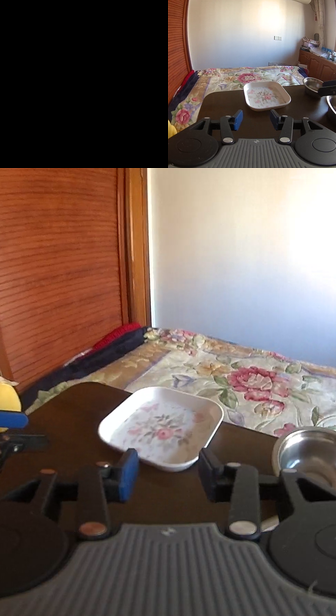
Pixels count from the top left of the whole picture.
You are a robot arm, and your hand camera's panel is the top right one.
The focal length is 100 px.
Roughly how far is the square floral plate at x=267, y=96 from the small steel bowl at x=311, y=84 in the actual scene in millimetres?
approx. 213 millimeters
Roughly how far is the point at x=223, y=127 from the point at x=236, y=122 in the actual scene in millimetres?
approx. 27 millimeters
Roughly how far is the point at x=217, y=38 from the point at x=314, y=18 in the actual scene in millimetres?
approx. 2311 millimeters
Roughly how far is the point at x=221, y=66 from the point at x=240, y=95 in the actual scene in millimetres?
approx. 1785 millimeters
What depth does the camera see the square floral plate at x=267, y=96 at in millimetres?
approx. 328 millimeters
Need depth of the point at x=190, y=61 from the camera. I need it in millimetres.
approx. 941 millimeters
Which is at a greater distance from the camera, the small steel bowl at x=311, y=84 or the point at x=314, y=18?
the point at x=314, y=18
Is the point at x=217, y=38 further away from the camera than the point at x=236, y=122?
yes
